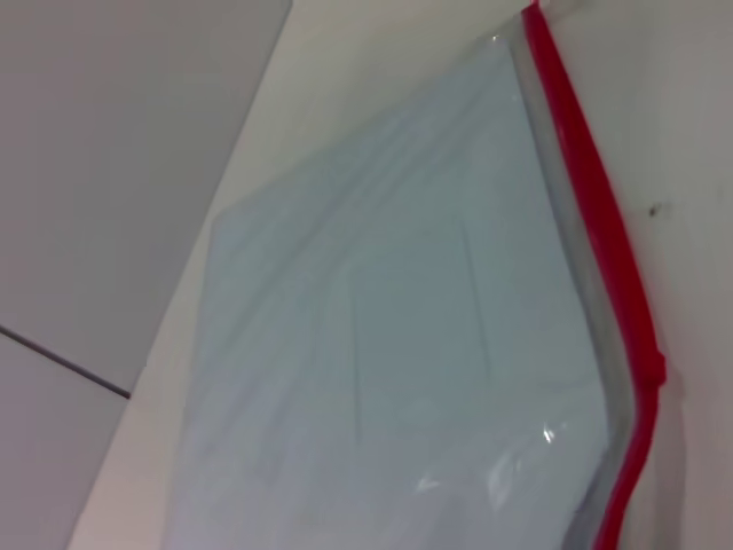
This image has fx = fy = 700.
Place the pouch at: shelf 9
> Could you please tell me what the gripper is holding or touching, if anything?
No gripper is visible in the photo, so nothing can be seen being held or touched.
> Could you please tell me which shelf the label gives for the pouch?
Shelf 9
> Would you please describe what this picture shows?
A clear plastic pouch with a red strip along one edge and something flat and pale inside lies on an off-white surface, beside grey panels with a dark seam between them.
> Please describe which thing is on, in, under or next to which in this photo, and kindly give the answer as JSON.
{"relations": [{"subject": "pale sheet-like item", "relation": "in", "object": "clear pouch with red edge"}, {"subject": "clear pouch with red edge", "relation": "on", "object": "off-white surface"}]}
> Which one's further back, the spot at pixel (x=146, y=125) or the zipper at (x=603, y=229)?
spot at pixel (x=146, y=125)
